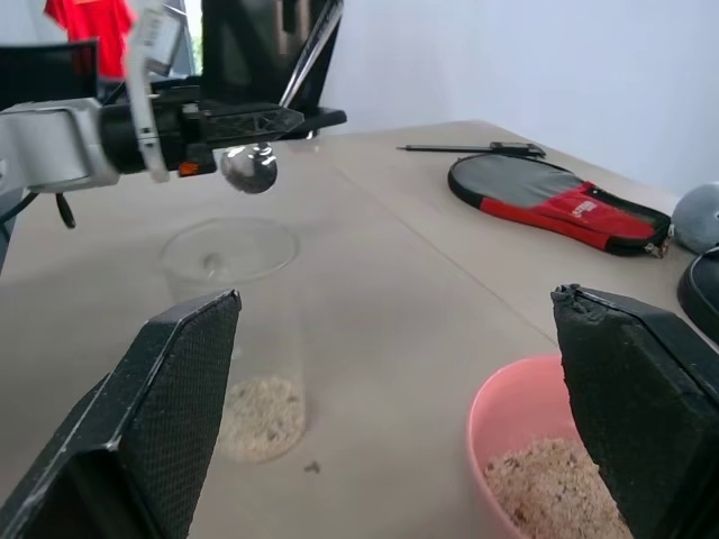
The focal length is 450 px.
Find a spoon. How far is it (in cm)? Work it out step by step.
Pixel: (249, 167)
Opposite edges: (223, 174), (277, 165)
Apparent size = √((277 - 223)² + (174 - 165)²) = 55 px
Real size ≈ 4.4 cm
Depth = focal length × real size / apparent size = 450 × 4.4 / 55 = 36.0 cm
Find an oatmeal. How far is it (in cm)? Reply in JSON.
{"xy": [261, 417], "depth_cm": 26.9}
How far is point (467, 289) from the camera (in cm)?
39.0
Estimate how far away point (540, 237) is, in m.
0.477
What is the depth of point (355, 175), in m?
0.615
